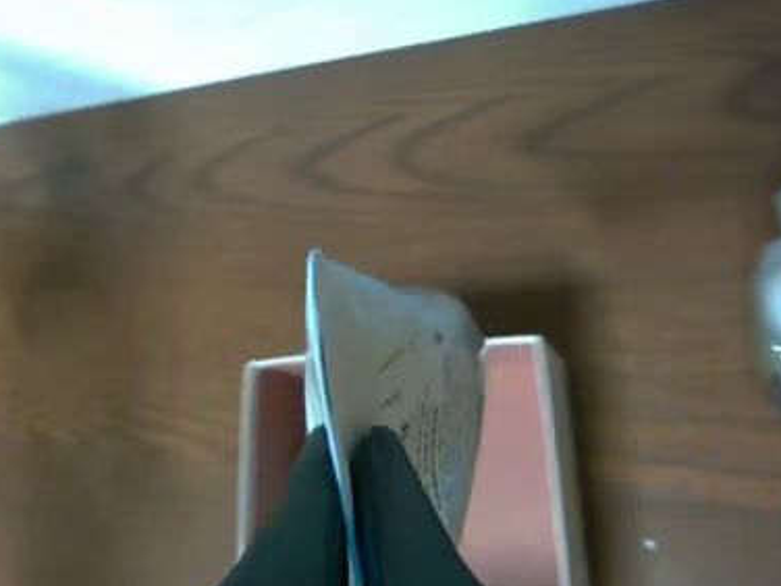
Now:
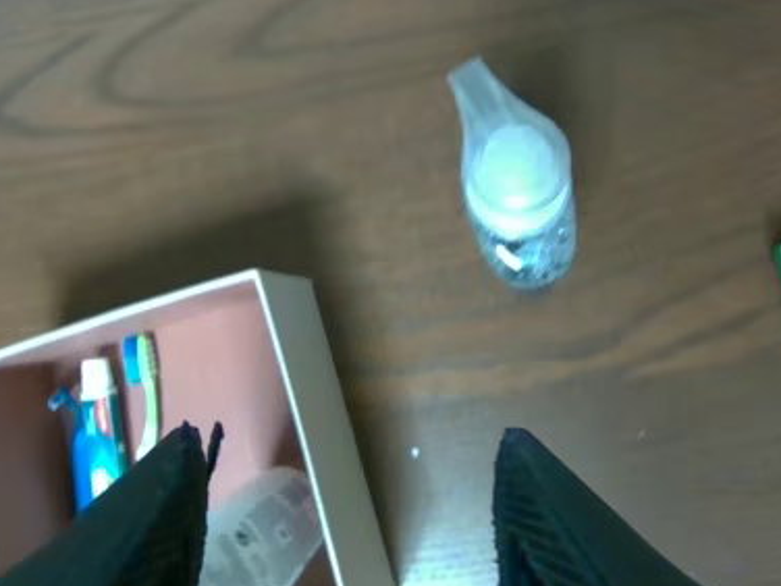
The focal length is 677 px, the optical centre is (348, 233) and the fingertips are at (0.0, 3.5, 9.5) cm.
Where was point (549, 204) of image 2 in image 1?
out of view
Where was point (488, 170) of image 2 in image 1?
out of view
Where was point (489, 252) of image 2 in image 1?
[773, 359]
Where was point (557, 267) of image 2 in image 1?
out of view
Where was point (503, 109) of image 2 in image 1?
out of view
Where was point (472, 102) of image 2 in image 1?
out of view
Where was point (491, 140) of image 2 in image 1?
out of view
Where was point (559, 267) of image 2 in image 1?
out of view
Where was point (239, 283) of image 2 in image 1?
[515, 345]
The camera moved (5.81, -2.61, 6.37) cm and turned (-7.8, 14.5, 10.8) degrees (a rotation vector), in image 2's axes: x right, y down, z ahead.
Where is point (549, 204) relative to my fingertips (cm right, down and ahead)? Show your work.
In image 1: out of view, so can't triangulate
Depth by eye ≈ 23.8 cm
Right of the camera = (x - centre x) × depth / focal length = (549 - 348) × 23.8 / 677 = 7.1 cm
Down from the camera = (y - centre y) × depth / focal length = (204 - 233) × 23.8 / 677 = -1.0 cm
Offset = (right, down, depth) - fingertips = (7.1, -1.0, 23.8) - (0.0, 3.5, 9.5) = (7.1, -4.5, 14.3) cm
Between the fingers? no
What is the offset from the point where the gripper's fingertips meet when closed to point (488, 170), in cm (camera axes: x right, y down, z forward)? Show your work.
In image 1: out of view, so can't triangulate
Depth by eye ≈ 23.5 cm
Right of the camera = (x - centre x) × depth / focal length = (488 - 348) × 23.5 / 677 = 4.9 cm
Down from the camera = (y - centre y) × depth / focal length = (170 - 233) × 23.5 / 677 = -2.2 cm
Offset = (right, down, depth) - fingertips = (4.9, -2.2, 23.5) - (0.0, 3.5, 9.5) = (4.9, -5.7, 14.0) cm
Between the fingers? no
